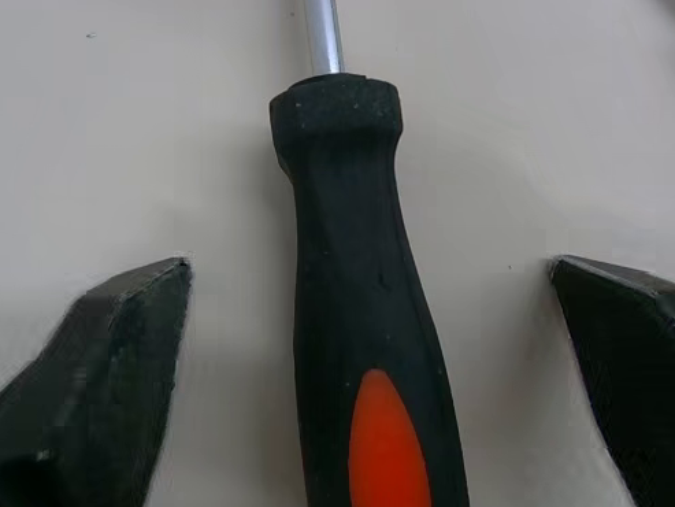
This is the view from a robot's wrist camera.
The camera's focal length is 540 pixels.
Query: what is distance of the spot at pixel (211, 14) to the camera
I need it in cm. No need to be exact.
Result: It's about 12 cm away.
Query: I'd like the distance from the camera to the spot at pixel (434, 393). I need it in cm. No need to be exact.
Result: Roughly 8 cm.
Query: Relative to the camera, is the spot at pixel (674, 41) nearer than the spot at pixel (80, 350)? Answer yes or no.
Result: no
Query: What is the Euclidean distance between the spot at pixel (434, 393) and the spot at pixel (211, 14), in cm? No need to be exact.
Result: About 9 cm apart.
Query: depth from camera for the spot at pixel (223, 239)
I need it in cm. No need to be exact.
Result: About 11 cm.
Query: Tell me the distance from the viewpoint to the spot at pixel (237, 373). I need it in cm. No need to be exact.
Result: Around 10 cm.
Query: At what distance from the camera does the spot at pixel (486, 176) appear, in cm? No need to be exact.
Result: Looks like 11 cm.
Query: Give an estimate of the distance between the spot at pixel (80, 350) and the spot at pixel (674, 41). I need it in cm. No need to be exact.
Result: approx 13 cm
